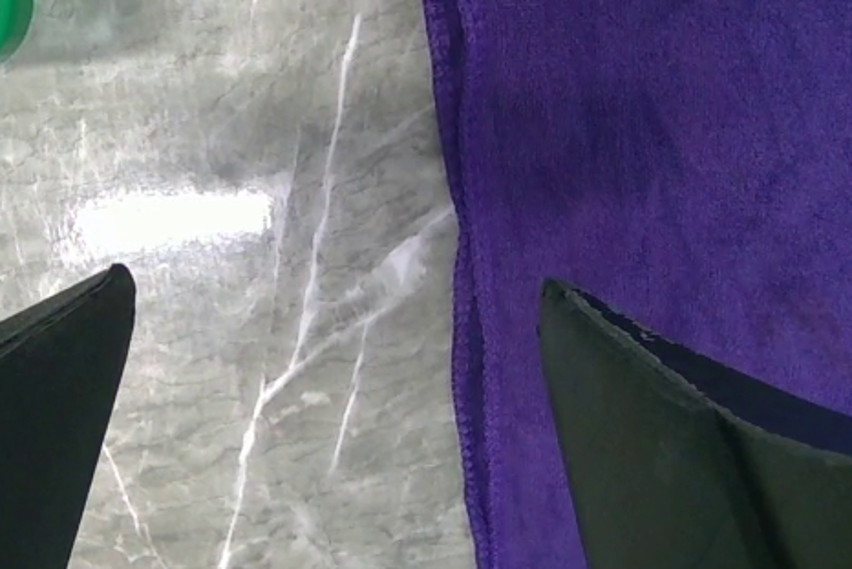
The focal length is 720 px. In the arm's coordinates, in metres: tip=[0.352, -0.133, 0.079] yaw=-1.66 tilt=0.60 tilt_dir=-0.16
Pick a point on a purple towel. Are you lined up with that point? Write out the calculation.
Purple towel: pixel (695, 101)
Spot straight below the gripper: (333, 202)
Offset right in the picture ≈ 0.103 m
Offset up in the picture ≈ 0.031 m
Picture right, in the arm's axes = (cos(yaw), sin(yaw)) = (cos(-1.66), sin(-1.66)) = (-0.089, -0.996)
Picture up, in the arm's axes = (-sin(yaw), cos(yaw)) = (0.996, -0.089)
Move = offset right × picture right + offset up × picture up = 0.103 × (-0.089, -0.996) + 0.031 × (0.996, -0.089) = (0.022, -0.105) m
Target = tip + move = (0.352, -0.133) + (0.022, -0.105) = (0.374, -0.238) m
Length of the move = √(0.022² + (-0.105)²) = 0.107 m
Lined up (within 0.02 m)? 0.107 ≥ 0.02, so no
